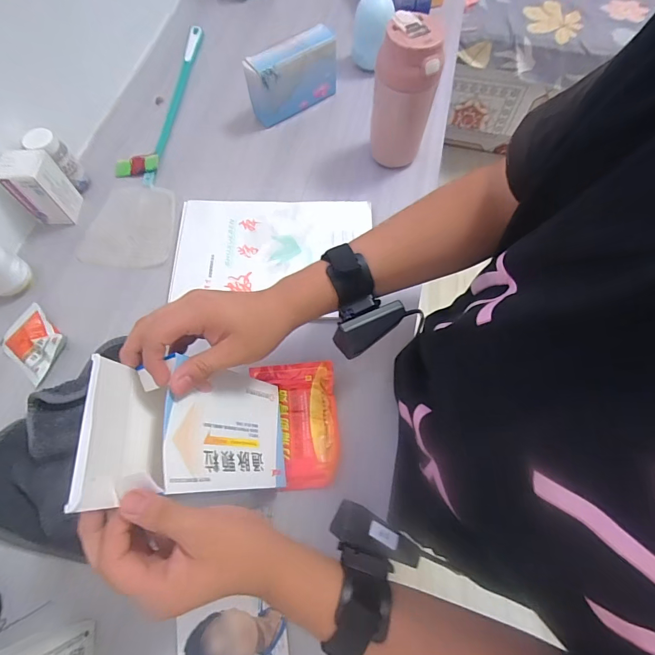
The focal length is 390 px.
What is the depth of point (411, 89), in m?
0.469
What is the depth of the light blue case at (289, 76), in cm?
58.7
